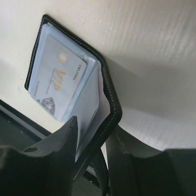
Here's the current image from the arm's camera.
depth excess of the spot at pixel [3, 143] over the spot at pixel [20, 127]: 5 centimetres.
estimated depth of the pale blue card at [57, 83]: 18 centimetres.
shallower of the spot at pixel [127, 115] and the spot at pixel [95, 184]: The spot at pixel [127, 115].
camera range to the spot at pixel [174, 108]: 13 centimetres.
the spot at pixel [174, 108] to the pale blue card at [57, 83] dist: 12 centimetres.
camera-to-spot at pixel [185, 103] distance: 13 centimetres.
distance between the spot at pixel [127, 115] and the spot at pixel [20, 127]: 21 centimetres.
